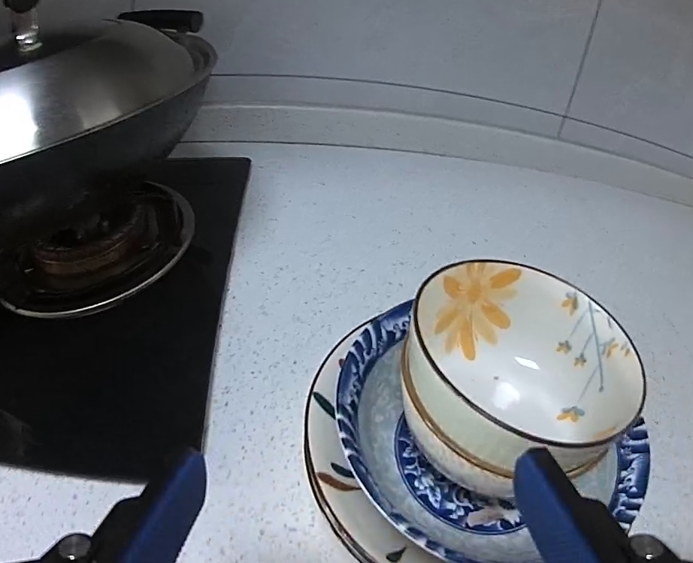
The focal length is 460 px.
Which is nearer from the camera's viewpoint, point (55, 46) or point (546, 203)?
point (55, 46)

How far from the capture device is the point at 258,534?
0.773ft

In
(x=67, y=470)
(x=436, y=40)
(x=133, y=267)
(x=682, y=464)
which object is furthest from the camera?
(x=436, y=40)

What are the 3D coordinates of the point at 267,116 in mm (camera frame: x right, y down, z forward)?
(-113, -237, 628)

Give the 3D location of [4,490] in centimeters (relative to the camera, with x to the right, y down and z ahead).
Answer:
(-23.2, 13.2, 22.3)

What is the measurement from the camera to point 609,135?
66.2 cm

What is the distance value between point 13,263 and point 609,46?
2.728 ft

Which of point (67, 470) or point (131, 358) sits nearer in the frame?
point (67, 470)

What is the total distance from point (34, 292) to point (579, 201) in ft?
2.300

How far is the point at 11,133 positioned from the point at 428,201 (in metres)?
0.453

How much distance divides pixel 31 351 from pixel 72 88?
0.681 ft

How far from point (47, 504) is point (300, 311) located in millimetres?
249

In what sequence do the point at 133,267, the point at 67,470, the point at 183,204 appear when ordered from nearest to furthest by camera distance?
the point at 67,470
the point at 133,267
the point at 183,204

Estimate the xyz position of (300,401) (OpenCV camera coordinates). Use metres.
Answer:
(-0.033, 0.083, 0.314)

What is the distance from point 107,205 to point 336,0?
1.325 ft

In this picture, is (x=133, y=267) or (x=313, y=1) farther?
(x=313, y=1)

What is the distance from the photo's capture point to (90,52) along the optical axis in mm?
286

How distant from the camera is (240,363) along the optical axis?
33.5 centimetres

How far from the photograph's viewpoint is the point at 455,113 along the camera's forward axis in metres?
0.648

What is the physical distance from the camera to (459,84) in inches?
24.37

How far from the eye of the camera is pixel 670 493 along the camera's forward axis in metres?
0.265

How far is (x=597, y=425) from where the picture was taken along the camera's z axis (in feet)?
0.751

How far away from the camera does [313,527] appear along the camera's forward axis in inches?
9.58
